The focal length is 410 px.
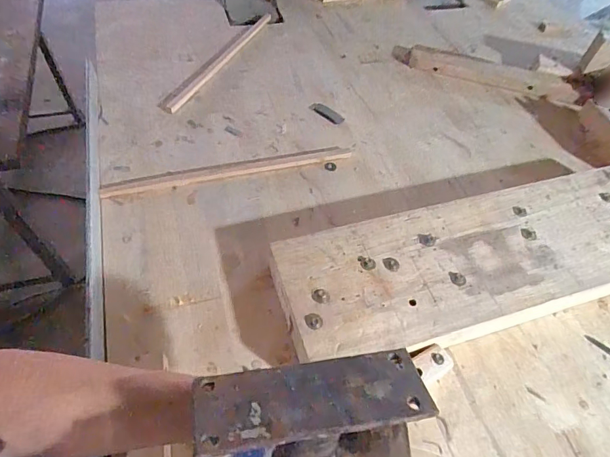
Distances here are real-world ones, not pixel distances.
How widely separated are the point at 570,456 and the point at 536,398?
6.2cm

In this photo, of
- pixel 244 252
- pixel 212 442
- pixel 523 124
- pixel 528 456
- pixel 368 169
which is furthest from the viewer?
pixel 523 124

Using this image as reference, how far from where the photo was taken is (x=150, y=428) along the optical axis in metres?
0.330

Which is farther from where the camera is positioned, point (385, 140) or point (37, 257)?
point (37, 257)

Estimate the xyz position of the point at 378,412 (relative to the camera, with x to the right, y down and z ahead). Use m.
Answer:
(0.037, 0.092, 0.206)

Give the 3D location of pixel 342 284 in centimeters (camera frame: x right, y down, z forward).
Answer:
(4.6, 6.7, 49.6)

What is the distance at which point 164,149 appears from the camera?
0.682 meters

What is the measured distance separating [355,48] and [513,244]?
55.9 cm

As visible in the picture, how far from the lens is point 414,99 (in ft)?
2.661

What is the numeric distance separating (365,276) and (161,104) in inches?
19.69

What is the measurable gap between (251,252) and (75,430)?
1.011 ft

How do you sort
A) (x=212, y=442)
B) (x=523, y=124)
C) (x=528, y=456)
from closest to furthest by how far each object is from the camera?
(x=212, y=442), (x=528, y=456), (x=523, y=124)

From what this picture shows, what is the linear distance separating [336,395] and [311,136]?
56.4 cm

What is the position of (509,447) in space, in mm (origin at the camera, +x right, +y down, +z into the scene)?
(227, 243, 460)

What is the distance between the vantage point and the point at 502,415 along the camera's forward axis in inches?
18.90

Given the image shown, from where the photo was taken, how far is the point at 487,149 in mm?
742

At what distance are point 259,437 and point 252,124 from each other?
624 millimetres

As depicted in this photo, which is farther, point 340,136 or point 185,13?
point 185,13

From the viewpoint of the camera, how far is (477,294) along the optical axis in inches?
19.83

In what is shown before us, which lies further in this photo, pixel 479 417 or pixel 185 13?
pixel 185 13

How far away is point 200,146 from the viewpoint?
2.268ft

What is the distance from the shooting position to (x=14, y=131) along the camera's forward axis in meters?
1.011

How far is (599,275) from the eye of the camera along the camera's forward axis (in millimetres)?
539
